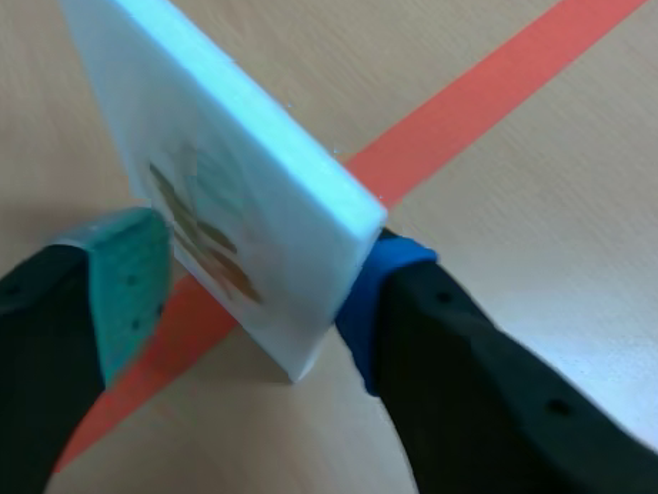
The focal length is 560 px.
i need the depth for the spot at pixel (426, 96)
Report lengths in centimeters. I'd estimate 18.7 centimeters.
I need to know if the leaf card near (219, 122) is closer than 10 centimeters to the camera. Yes
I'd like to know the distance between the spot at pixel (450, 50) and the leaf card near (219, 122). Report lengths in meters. About 0.156 meters.
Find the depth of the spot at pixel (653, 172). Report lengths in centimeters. Its depth is about 18.7 centimeters.
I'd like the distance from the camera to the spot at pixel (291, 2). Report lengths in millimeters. It's roughly 194 millimeters from the lens.
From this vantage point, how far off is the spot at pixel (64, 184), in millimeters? About 163 millimeters from the camera.
